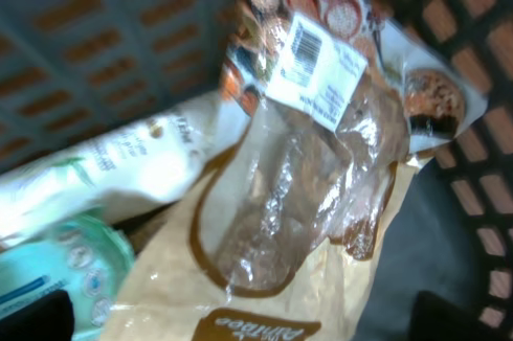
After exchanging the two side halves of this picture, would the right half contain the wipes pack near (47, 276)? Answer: yes
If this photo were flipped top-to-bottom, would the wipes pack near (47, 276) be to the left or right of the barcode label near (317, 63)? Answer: left
